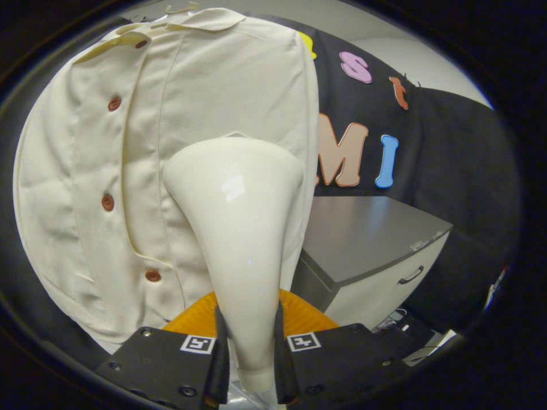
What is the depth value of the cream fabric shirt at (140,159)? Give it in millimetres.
110

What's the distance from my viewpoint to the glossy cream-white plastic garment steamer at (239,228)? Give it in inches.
4.0

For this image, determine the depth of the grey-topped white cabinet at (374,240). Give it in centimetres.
27.4

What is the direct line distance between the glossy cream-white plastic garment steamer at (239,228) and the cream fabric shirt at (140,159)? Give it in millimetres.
100

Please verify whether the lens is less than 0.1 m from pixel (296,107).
no

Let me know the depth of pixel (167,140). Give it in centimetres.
11.4

